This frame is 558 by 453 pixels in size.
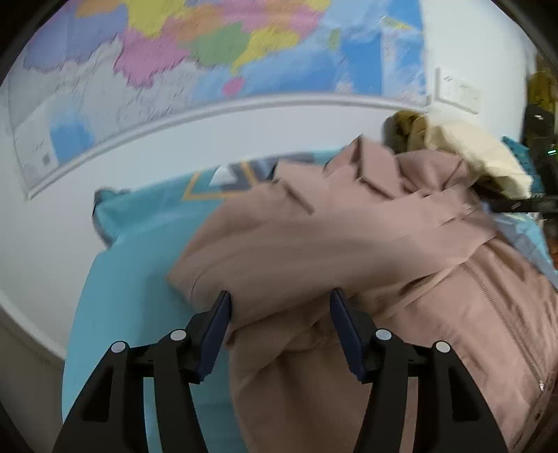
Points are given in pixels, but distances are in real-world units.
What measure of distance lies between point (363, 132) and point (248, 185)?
23.9 centimetres

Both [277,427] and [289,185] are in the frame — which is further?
[289,185]

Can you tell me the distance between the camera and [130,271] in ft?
0.804

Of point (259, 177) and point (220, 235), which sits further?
point (259, 177)

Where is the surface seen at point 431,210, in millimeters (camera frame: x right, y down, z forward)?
(203, -45, 234)

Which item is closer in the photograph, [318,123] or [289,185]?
[289,185]

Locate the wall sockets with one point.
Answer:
(457, 92)

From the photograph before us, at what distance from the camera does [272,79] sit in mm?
254

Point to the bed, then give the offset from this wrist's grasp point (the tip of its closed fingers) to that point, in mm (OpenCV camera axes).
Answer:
(139, 279), offset (-179, 11, 104)

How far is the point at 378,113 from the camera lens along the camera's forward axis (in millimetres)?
325

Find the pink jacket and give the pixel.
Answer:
[348,244]

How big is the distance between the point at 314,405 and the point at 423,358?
9.5 cm

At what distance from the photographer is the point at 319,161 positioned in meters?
0.349

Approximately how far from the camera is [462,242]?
0.191 metres

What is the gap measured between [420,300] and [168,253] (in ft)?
0.997

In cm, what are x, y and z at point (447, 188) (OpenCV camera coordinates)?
(26.1, -8.6, 25.2)

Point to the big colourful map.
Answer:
(209, 52)

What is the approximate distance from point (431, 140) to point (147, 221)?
505 millimetres

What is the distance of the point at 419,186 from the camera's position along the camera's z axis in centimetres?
27.6

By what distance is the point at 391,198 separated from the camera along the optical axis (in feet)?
0.914

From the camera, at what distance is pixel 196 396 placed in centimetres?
13.8
